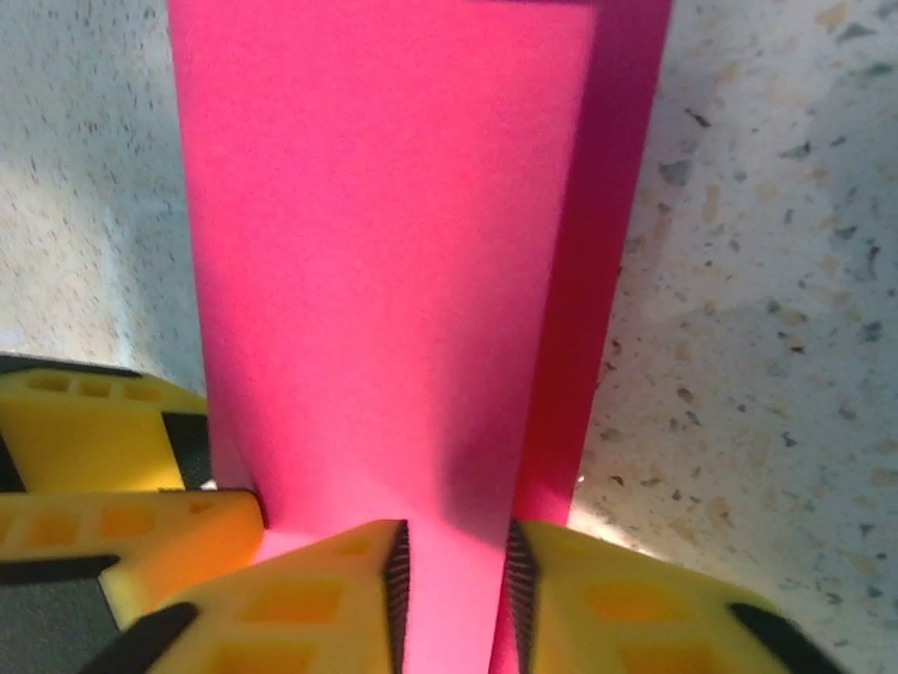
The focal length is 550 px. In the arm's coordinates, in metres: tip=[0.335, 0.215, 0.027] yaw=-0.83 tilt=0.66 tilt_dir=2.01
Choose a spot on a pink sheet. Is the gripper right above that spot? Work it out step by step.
Pink sheet: pixel (379, 148)
Going straight down, the gripper lands at: (472, 535)
Offset right in the picture ~ -0.015 m
Offset up in the picture ~ 0.065 m
Picture right, in the arm's axes = (cos(yaw), sin(yaw)) = (cos(-0.83), sin(-0.83)) = (0.675, -0.738)
Picture up, in the arm's axes = (-sin(yaw), cos(yaw)) = (0.738, 0.675)
Move = offset right * picture right + offset up * picture up = -0.015 * (0.675, -0.738) + 0.065 * (0.738, 0.675) = (0.038, 0.055) m
Goal = tip + move = (0.335, 0.215) + (0.038, 0.055) = (0.373, 0.270) m
Distance to move = sqrt(0.038**2 + 0.055**2) = 0.067 m
Lined up (within 0.02 m)? 0.067 >= 0.02, so no
